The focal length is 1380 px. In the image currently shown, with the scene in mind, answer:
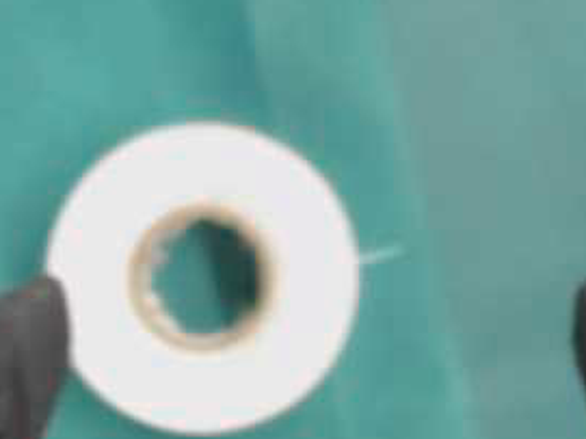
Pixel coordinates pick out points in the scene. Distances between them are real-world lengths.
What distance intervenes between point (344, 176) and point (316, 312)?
0.04 metres

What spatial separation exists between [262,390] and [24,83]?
0.10 meters

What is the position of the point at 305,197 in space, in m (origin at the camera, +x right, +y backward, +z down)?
(0.003, -0.345, -0.005)

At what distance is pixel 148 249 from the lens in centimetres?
34.9

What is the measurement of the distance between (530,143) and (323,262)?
0.227ft

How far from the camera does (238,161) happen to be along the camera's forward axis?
1.136 ft

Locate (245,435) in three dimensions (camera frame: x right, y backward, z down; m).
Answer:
(-0.013, -0.363, 0.057)

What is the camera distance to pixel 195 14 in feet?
1.20

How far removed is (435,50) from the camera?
37.0 cm

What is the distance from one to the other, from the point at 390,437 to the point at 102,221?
0.311 feet

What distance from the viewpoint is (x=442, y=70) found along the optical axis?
1.212ft

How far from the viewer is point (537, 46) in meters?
0.37

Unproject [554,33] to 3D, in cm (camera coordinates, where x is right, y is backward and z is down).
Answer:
(7.0, -37.1, -5.0)

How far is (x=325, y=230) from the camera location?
34.5cm

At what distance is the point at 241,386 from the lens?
1.128ft

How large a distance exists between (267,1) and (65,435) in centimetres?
12.7

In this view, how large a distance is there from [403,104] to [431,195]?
0.083 ft

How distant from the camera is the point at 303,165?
0.35 metres
